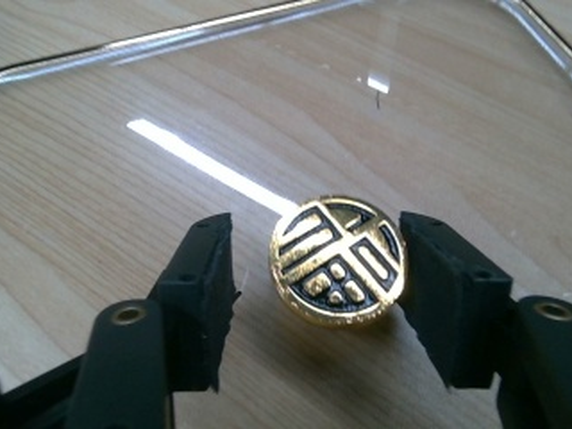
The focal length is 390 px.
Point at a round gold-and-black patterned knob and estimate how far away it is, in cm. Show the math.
Pixel: (338, 261)
Endpoints: (270, 261), (406, 261)
Size in the image = 406 - 270 = 136 px
Physical size ≈ 2.9 cm
Distance = focal length * physical size / size in the image = 390 * 2.9 / 136 = 8.3 cm
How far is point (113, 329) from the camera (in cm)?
6.1
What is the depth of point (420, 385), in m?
0.106
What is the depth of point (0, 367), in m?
0.108
